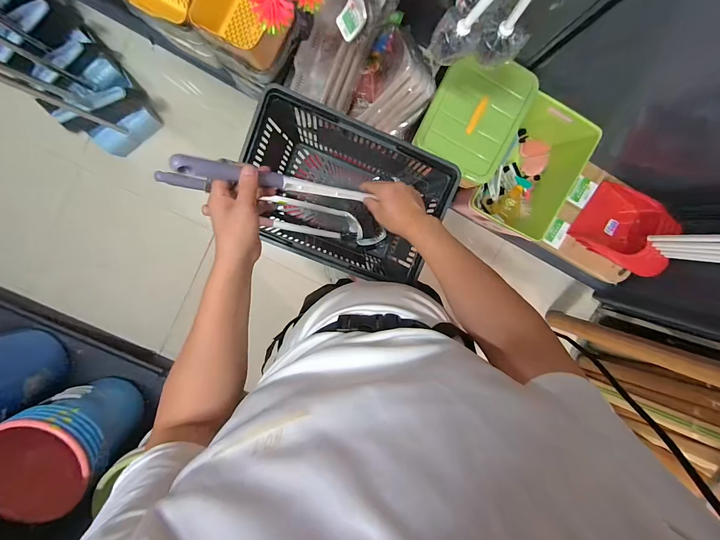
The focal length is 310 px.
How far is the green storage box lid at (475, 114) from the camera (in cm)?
95.5
